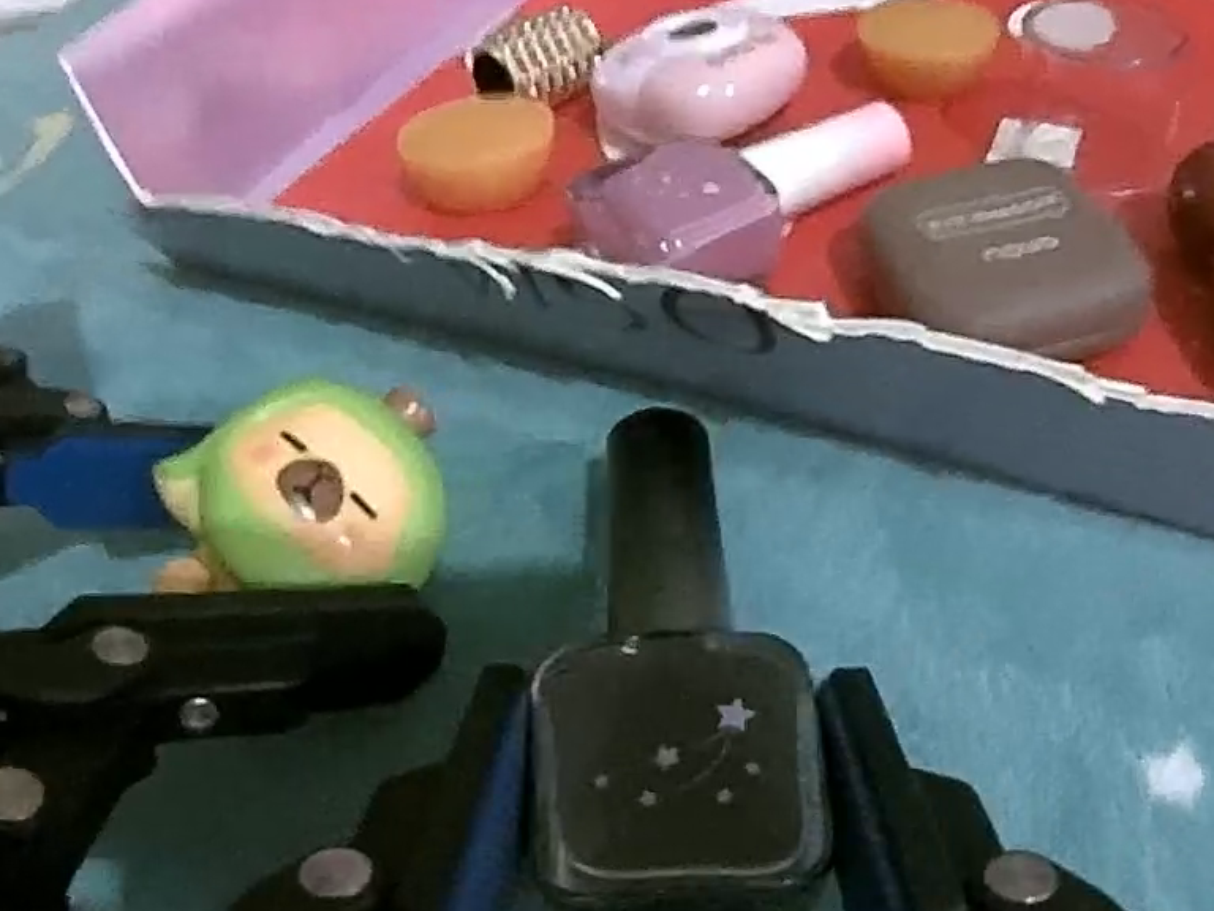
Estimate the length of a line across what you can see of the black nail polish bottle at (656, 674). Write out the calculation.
Real span ≈ 3.2 cm
Opposite edges: (534, 679), (808, 668)
Span in the image = √((808 − 534)² + (679 − 668)²) = 274 px
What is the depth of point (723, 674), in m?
0.11
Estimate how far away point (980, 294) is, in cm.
15.8
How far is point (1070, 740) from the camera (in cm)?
12.4
